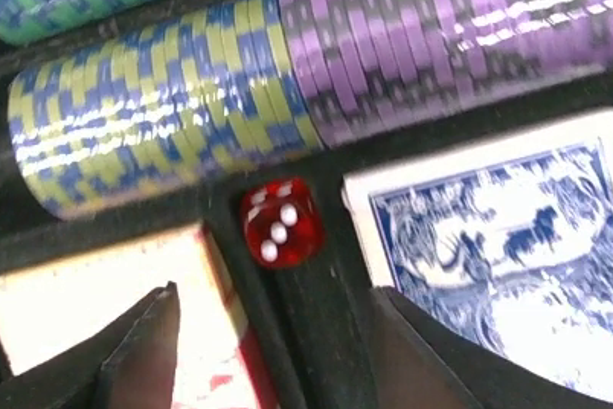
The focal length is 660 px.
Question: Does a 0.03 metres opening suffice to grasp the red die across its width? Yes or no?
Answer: yes

